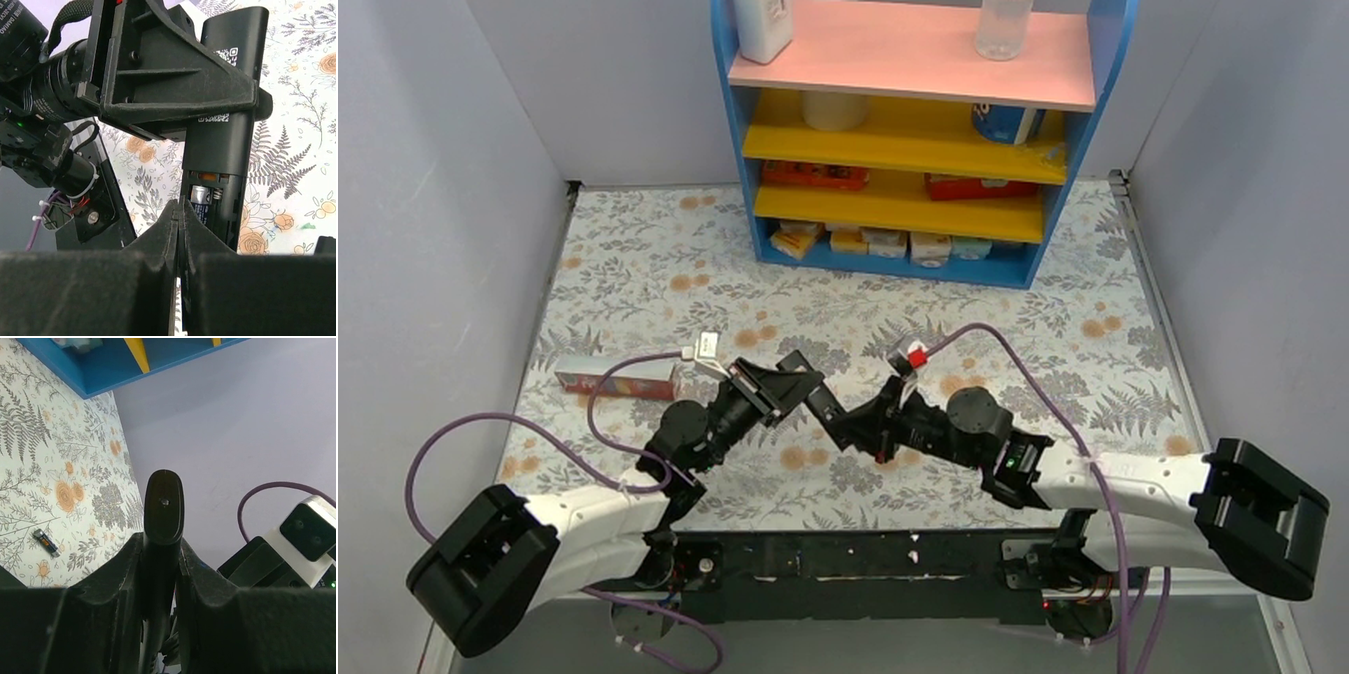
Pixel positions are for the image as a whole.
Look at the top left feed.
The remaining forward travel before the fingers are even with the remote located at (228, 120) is 1.1 inches.
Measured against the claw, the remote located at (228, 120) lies right.
